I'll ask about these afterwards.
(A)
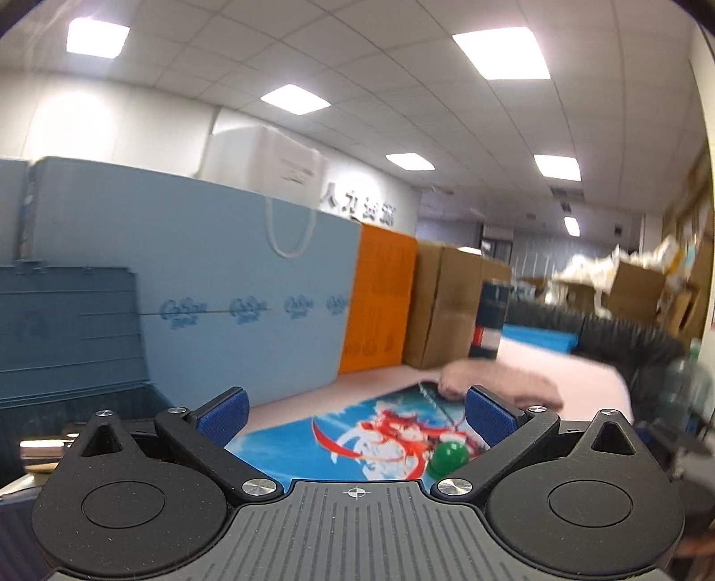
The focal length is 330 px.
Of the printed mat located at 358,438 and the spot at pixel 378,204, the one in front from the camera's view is the printed mat located at 358,438.
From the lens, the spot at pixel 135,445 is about 0.068 metres away.
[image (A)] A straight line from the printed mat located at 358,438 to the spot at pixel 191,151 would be 4.019 metres long.
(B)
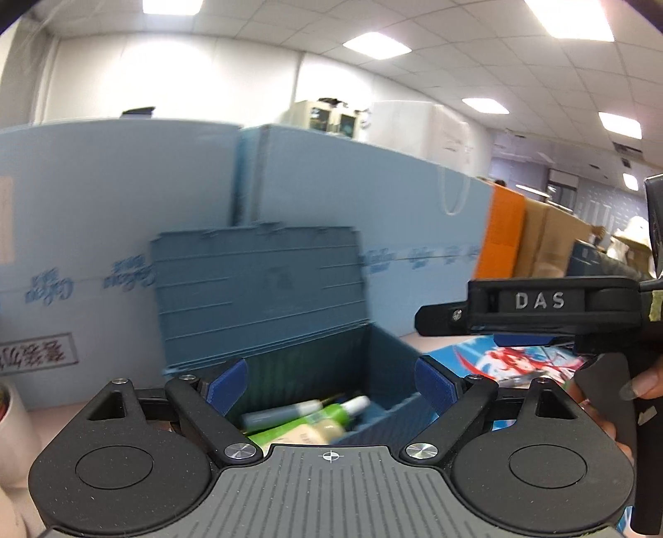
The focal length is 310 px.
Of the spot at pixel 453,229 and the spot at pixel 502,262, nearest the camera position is the spot at pixel 453,229.
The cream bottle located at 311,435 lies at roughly 0.215 metres from the camera.
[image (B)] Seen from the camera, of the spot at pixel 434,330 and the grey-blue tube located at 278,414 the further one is the grey-blue tube located at 278,414.
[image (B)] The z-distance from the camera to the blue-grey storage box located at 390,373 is 0.304 metres.
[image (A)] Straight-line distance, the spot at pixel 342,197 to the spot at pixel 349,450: 5.087 metres.
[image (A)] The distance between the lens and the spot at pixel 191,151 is 3.262 metres.
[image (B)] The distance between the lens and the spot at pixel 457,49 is 2.399 metres.
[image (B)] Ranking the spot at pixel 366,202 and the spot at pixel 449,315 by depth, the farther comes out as the spot at pixel 366,202.
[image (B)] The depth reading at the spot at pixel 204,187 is 0.248 metres.
